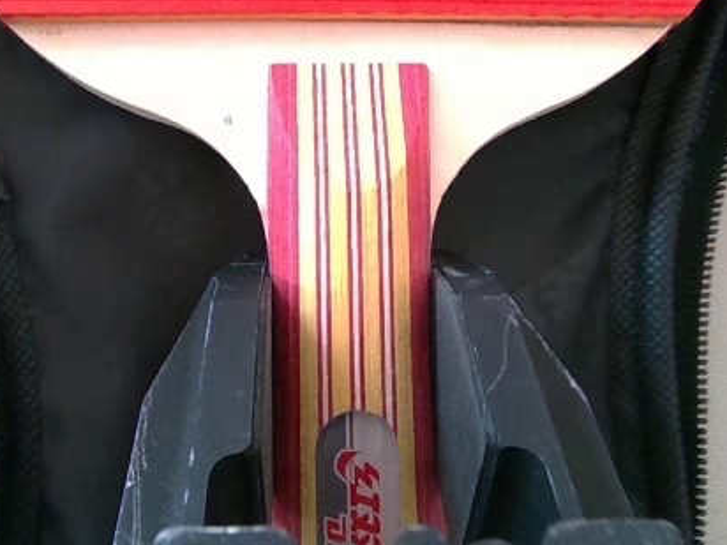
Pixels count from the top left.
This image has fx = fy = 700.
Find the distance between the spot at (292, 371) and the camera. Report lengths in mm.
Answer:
about 94 millimeters
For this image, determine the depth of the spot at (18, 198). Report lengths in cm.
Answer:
about 10.7 centimeters
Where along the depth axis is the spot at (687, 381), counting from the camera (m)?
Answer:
about 0.120 meters
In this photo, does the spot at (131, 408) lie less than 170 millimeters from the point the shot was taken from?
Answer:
yes
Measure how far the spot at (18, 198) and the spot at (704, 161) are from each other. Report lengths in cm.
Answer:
about 11.4 centimeters
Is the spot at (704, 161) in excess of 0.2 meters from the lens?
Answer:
no
